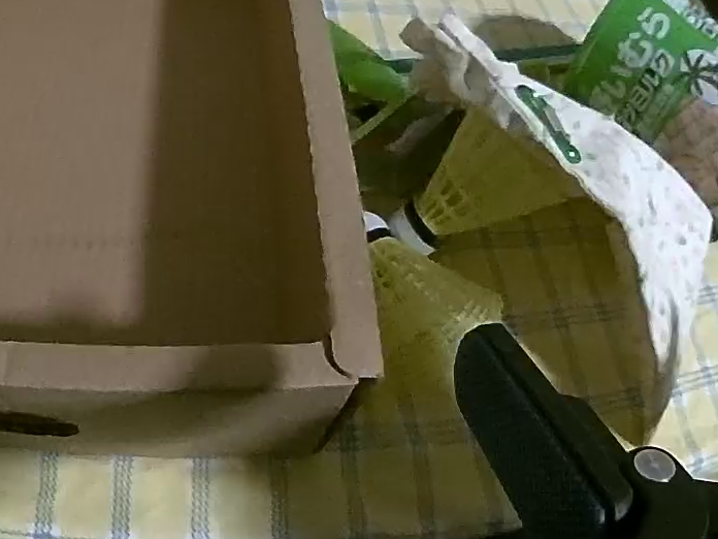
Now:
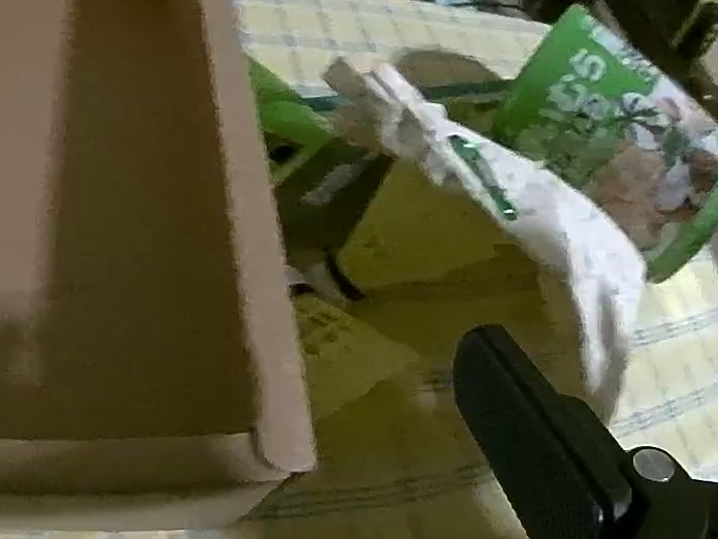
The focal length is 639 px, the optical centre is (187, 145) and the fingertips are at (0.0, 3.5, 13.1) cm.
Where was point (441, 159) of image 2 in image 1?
[506, 102]
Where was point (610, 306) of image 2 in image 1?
[675, 254]
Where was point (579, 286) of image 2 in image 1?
[642, 231]
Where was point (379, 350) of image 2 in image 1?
[452, 289]
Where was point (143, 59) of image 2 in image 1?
[233, 27]
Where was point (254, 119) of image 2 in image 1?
[332, 67]
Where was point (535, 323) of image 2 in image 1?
[601, 273]
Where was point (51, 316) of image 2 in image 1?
[147, 253]
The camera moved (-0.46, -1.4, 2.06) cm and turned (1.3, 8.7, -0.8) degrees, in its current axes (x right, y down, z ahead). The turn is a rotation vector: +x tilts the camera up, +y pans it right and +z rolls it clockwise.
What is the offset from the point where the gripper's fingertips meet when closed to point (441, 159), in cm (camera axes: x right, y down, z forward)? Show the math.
Match in image 1: (506, 102)
Lens distortion: too large to triangulate
Depth ≈ 21.0 cm
Right of the camera ≈ 8.9 cm
Down from the camera ≈ 0.5 cm
Offset = (right, down, depth) - fingertips = (8.9, 0.5, 21.0) - (0.0, 3.5, 13.1) = (8.9, -3.0, 7.9) cm
Between the fingers? no
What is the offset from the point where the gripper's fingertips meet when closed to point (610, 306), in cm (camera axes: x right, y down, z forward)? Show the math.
Match in image 1: (675, 254)
Lens distortion: too large to triangulate
Depth ≈ 23.1 cm
Right of the camera ≈ 18.7 cm
Down from the camera ≈ 7.1 cm
Offset = (right, down, depth) - fingertips = (18.7, 7.1, 23.1) - (0.0, 3.5, 13.1) = (18.7, 3.6, 10.0) cm
Between the fingers? no
